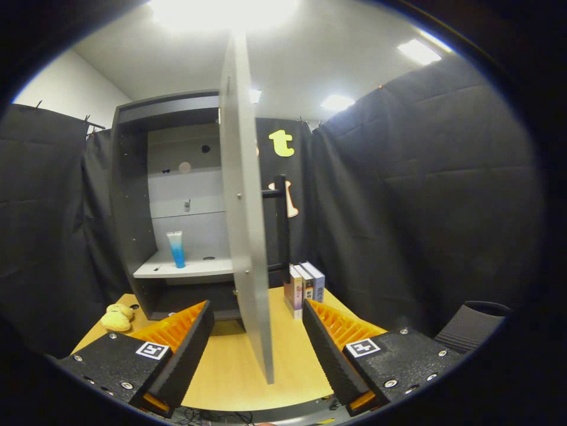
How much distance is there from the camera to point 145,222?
600mm

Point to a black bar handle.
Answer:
[282,224]

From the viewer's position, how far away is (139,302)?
43.4 centimetres

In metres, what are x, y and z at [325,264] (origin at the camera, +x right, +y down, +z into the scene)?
(0.311, 0.421, 1.328)

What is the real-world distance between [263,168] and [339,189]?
1.859 feet

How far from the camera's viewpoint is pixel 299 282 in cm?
65.5

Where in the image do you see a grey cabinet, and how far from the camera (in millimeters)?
(143, 195), 604 millimeters

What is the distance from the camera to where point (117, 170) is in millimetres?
406

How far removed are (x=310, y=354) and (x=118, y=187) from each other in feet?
2.79

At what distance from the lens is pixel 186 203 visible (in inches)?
27.70

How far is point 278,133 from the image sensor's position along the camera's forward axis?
1.49 m

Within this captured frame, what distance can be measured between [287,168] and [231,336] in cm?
130.2

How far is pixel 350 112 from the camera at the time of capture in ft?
3.44

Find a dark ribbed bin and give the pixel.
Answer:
[471, 326]

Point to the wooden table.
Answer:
[233,367]

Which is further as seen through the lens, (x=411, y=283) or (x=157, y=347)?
(x=411, y=283)

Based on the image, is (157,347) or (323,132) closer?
(157,347)

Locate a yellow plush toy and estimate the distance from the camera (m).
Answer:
(117,317), 0.432 m

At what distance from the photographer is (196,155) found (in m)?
0.71

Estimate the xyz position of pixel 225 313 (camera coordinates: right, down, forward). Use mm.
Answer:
(-183, 379, 537)

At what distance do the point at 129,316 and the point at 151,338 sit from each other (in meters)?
0.85

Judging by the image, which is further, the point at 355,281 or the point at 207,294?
the point at 355,281

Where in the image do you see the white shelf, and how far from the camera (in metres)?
(190, 269), 0.503 metres
